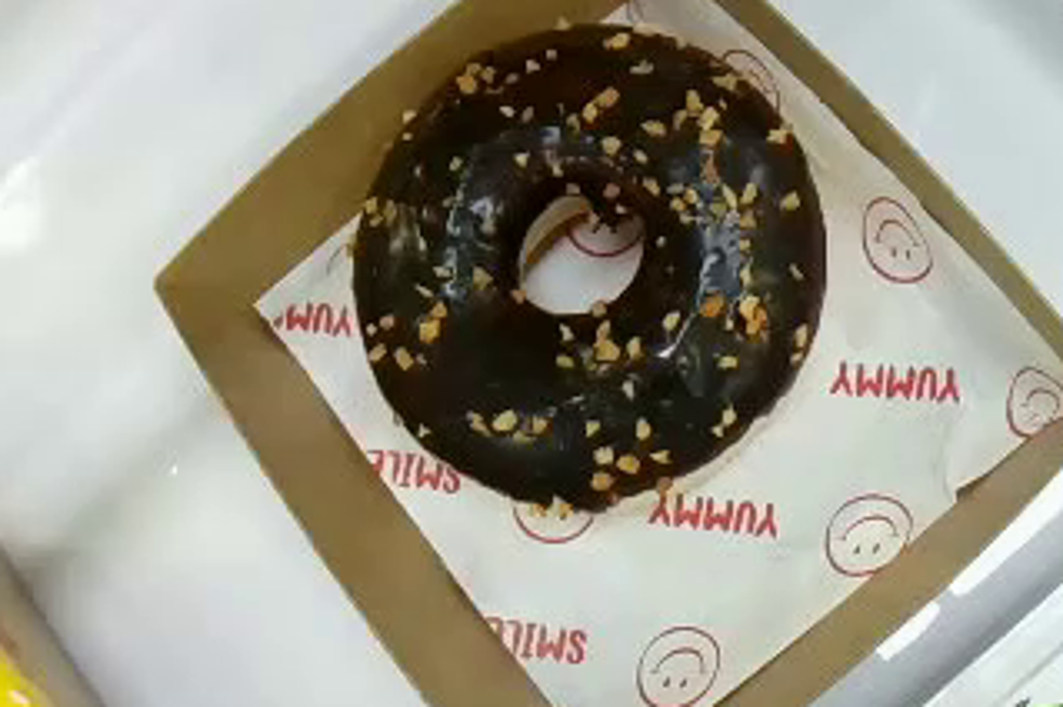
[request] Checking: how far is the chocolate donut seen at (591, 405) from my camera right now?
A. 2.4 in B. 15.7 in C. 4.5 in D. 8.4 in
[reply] D
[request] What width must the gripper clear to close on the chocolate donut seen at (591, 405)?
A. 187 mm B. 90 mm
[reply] B
